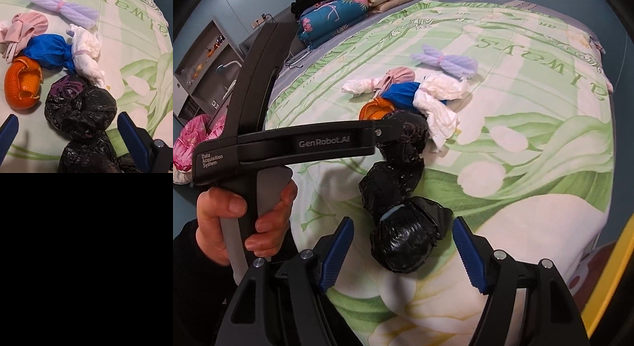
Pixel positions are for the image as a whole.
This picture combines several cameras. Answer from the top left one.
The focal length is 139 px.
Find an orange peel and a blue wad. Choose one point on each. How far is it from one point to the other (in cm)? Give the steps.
Orange peel: pixel (23, 86), depth ~ 14.7 cm
Blue wad: pixel (48, 53), depth ~ 16.0 cm
Offset in the image plane ~ 4.6 cm
Depth offset = 16.0 - 14.7 = 1.3 cm
Distance = sqrt(offset in the image plane**2 + depth offset**2) = sqrt(4.6**2 + 1.3**2) = 4.8 cm
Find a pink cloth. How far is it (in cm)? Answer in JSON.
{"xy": [27, 30], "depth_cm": 16.1}
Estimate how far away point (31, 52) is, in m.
0.158
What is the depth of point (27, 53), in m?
0.159
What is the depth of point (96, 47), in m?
0.197
